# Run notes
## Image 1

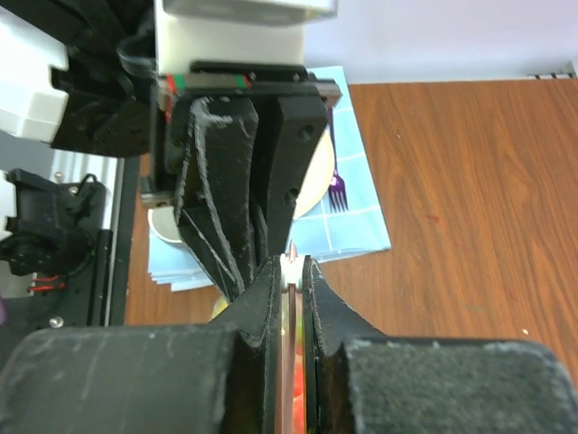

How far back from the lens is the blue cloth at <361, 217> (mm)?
479 millimetres.
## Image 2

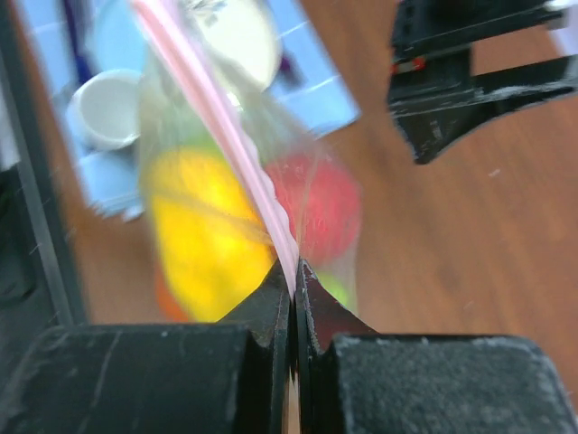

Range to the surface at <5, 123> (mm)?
363 millimetres.
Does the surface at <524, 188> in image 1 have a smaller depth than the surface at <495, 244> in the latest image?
No.
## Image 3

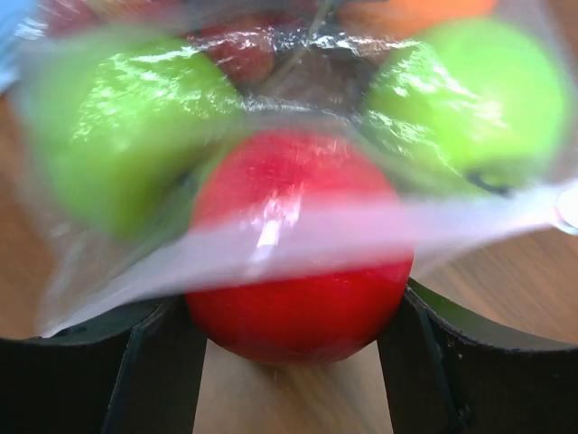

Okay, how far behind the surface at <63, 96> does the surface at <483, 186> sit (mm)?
42 millimetres.
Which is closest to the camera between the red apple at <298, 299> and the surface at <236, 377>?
The red apple at <298, 299>.
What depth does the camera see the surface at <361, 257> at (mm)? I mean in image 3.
100 millimetres.
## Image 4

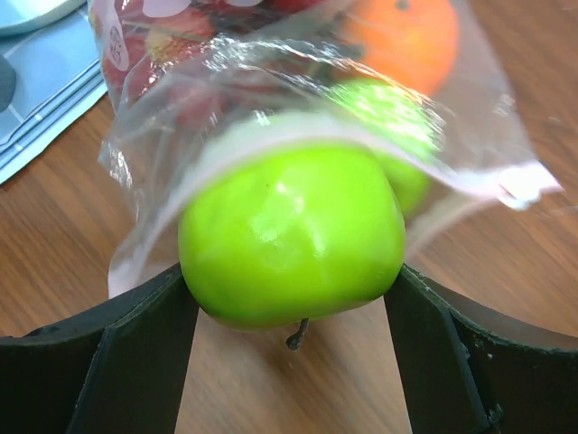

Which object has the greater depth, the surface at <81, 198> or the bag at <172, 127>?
The surface at <81, 198>.
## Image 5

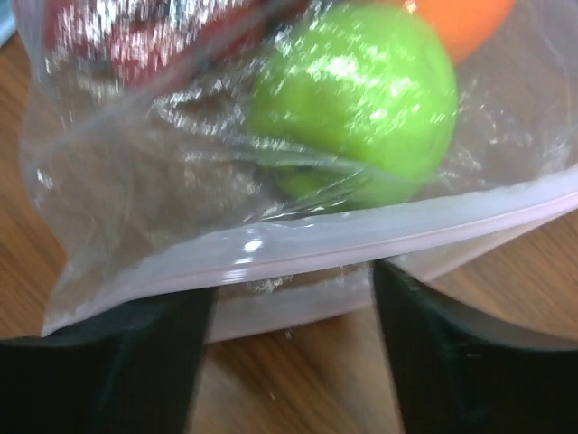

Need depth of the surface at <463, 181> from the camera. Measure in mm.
181 millimetres.
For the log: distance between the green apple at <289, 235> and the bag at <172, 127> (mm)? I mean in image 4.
80 millimetres.
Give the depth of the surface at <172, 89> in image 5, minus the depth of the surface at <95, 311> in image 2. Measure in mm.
-181 millimetres.
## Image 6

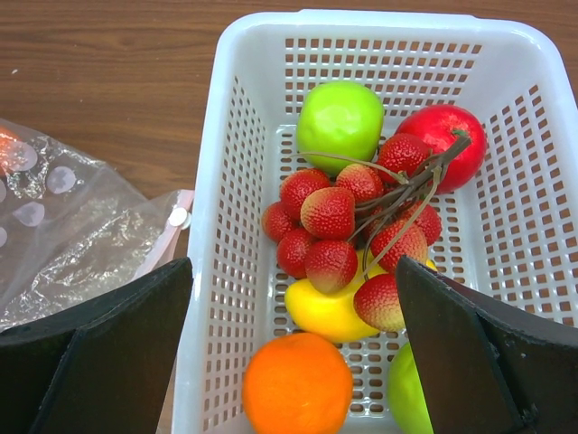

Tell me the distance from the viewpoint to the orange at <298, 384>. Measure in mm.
218 millimetres.
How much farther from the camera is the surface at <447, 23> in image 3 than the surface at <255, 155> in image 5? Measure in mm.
42 millimetres.
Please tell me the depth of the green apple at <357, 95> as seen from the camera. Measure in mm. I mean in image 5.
125 millimetres.
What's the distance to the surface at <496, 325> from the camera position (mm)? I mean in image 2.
408 millimetres.
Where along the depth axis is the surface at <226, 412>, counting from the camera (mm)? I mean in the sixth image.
228 millimetres.
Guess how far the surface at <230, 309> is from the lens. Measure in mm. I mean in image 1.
90 millimetres.
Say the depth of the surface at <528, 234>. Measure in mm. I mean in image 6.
269 millimetres.
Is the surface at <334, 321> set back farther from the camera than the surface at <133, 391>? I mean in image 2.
Yes.
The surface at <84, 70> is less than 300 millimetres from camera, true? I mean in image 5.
Yes.
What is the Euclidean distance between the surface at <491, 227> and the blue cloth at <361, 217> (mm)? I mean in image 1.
182 millimetres.
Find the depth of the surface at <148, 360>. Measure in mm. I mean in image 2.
32 millimetres.
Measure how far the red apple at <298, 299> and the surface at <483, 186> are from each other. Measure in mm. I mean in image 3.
158 millimetres.
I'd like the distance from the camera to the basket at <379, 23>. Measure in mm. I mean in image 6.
276 millimetres.
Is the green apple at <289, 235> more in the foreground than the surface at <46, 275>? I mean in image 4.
Yes.
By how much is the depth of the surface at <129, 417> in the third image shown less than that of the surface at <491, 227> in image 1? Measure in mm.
413 millimetres.
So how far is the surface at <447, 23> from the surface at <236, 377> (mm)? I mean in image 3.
219 millimetres.
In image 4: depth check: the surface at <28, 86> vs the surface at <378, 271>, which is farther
The surface at <28, 86>.
